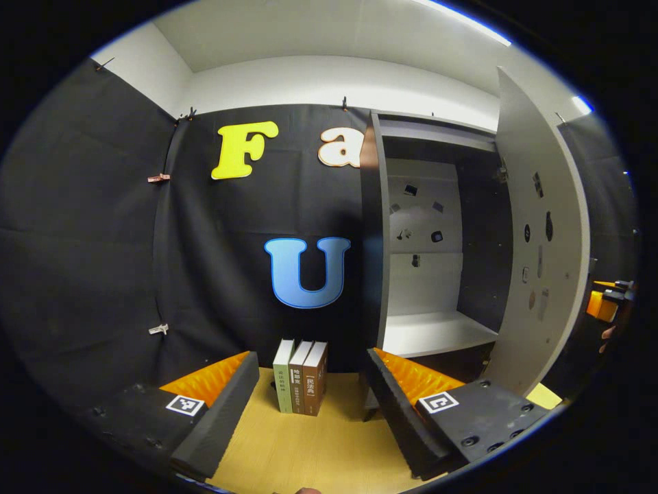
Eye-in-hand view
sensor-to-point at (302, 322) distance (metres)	0.843
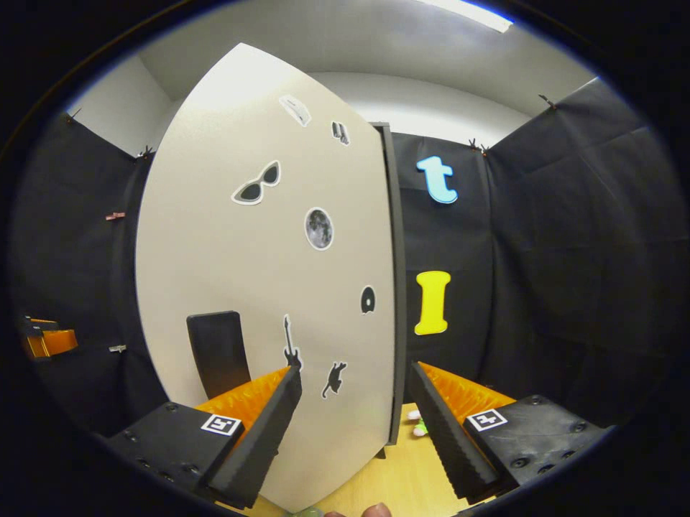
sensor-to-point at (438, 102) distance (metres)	1.017
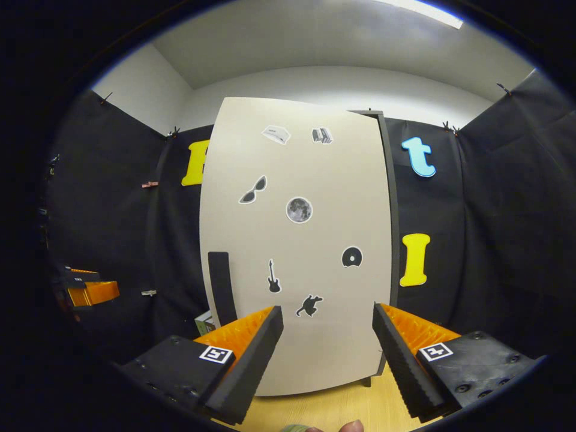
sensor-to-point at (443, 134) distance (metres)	0.797
